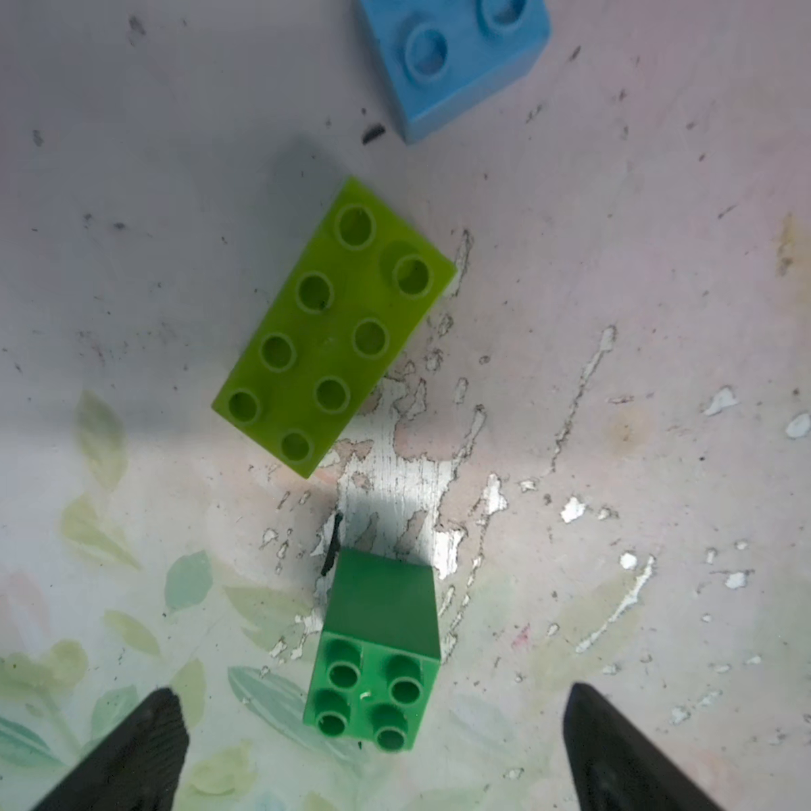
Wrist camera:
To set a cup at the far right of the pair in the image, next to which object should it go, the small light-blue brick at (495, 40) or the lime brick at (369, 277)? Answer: the small light-blue brick
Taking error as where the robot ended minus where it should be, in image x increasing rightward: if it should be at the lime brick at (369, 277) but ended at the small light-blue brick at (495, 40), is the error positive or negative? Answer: positive
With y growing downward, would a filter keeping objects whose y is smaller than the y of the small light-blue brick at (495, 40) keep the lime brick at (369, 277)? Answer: no
